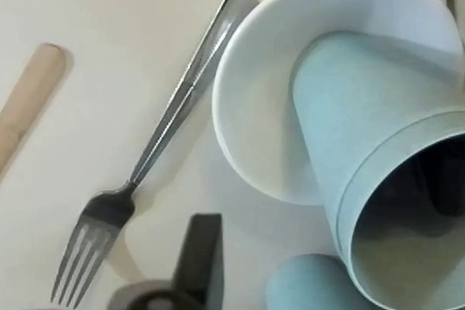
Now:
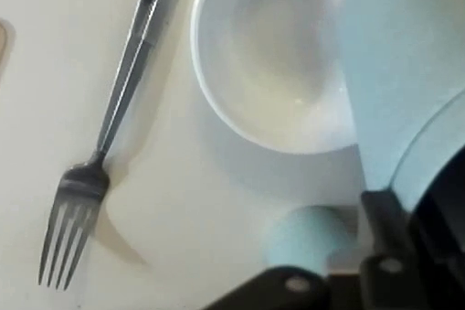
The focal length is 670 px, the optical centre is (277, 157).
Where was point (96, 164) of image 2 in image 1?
[125, 193]
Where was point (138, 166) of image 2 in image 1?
[163, 199]
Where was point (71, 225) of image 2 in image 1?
[89, 247]
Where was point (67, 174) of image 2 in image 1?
[95, 199]
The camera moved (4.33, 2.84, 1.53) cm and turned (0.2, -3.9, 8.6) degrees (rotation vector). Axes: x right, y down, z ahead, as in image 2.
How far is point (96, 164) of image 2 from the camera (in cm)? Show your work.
In image 1: (125, 193)
Lens distortion: small
With the camera's turn undone = (125, 193) rotated by (-0.2, 3.9, -8.6) degrees = (179, 214)
Disparity in x = 179 − 96 = 83 px
Pixels from centre = 179 − 277 = -98 px
Depth = (focal length × move right − pixels from centre × move ahead) / disparity = (670 × 4.33 − (-98) × 1.53) / 83 = (2901.1 − (-149.94)) / 83 = 3051.04 / 83 = 36.8 cm
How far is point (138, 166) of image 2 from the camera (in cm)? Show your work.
In image 1: (163, 199)
Lens distortion: small
With the camera's turn undone = (163, 199) rotated by (-0.2, 3.9, -8.6) degrees = (217, 214)
Disparity in x = 217 − 138 = 79 px
Pixels from centre = 217 − 277 = -60 px
Depth = (focal length × move right − pixels from centre × move ahead) / disparity = (670 × 4.33 − (-60) × 1.53) / 79 = (2901.1 − (-91.8)) / 79 = 2992.9 / 79 = 37.9 cm
